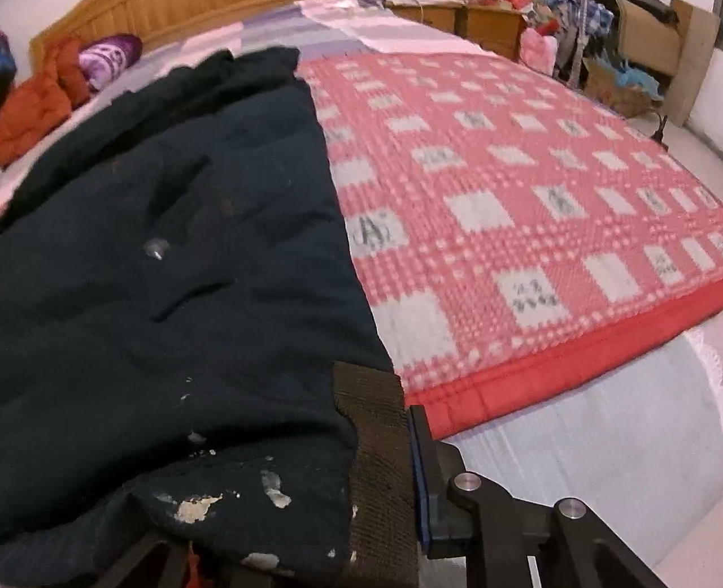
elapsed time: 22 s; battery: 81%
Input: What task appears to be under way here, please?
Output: Handling or folding a garment.
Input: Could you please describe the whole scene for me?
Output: A dark navy garment with pale stains is spread over a bed, with black gripper jaws at its near edge. Beside it lies a pink and white checked blanket with a red border. Further back there are an orange-red bundle, a wooden headboard and some clutter.
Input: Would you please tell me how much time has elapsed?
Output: The elapsed time is 22 seconds.
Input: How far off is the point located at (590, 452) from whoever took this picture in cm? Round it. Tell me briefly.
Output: Depth: 13 cm.
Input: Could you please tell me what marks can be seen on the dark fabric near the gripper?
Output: There are pale, whitish splotches that look like paint or dried stains.
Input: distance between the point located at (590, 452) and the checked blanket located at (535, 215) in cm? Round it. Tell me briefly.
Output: roughly 17 cm
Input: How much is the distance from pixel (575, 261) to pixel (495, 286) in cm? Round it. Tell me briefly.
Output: Somewhere around 7 cm.
